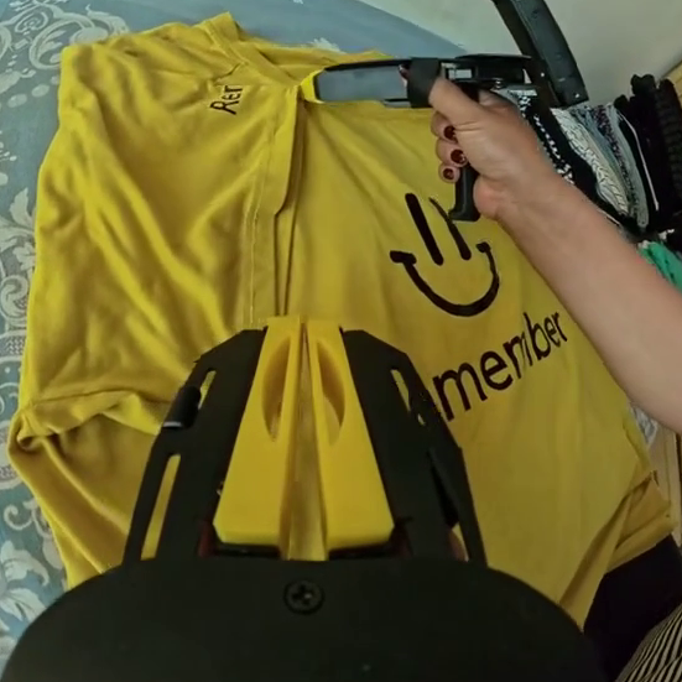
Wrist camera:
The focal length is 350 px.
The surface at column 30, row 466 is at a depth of 13 cm.
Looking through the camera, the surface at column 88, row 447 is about 15 cm away.
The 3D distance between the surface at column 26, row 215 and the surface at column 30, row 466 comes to 18 cm.
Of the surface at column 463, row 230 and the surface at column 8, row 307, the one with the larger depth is the surface at column 463, row 230.
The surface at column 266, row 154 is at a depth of 27 cm.
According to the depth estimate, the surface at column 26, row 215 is 17 cm from the camera.
